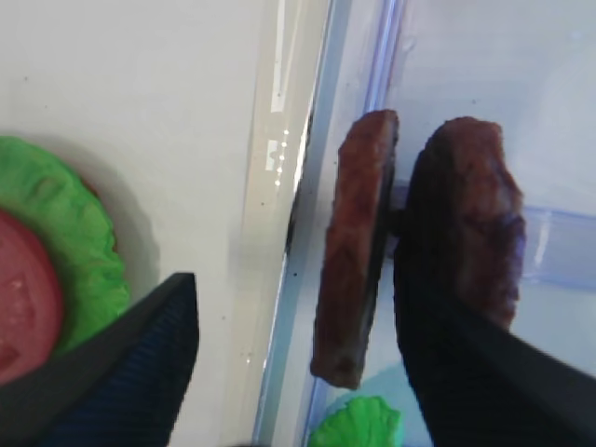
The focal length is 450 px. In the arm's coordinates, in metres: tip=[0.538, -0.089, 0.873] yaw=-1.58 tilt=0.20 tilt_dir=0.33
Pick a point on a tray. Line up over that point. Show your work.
Tray: at (563, 248)
Where the gripper would land: (310, 228)
Error right in the image ~ 0.114 m
Error up in the image ~ -0.008 m
Image right, in the arm's axes = (cos(yaw), sin(yaw)) = (cos(-1.58), sin(-1.58)) = (-0.009, -1.000)
Image up, in the arm's axes = (-sin(yaw), cos(yaw)) = (1.000, -0.009)
Move = error right * image right + error up * image up = 0.114 * (-0.009, -1.000) + (-0.008) * (1.000, -0.009) = (-0.009, -0.114) m
Goal = tip + move = (0.538, -0.089) + (-0.009, -0.114) = (0.529, -0.203) m
Distance to move = sqrt((-0.009)**2 + (-0.114)**2) = 0.114 m
Lined up before moving (within 0.02 m)? 0.114 >= 0.02, so no
